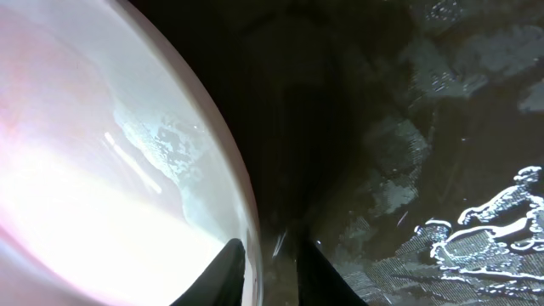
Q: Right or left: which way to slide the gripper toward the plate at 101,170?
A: Left
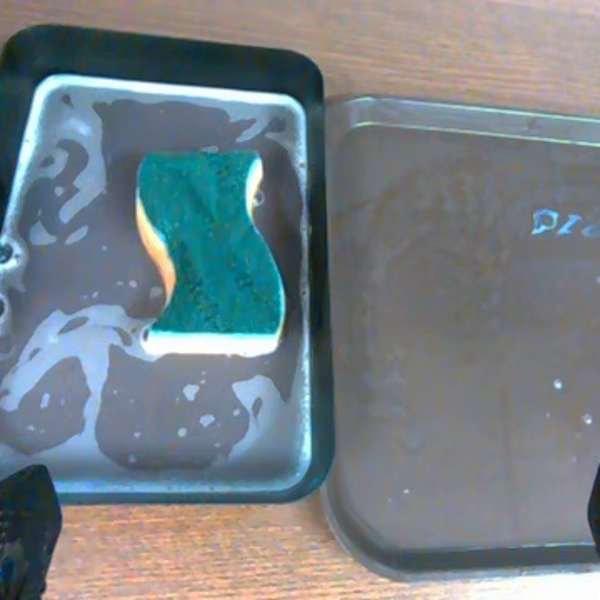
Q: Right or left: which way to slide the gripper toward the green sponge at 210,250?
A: Left
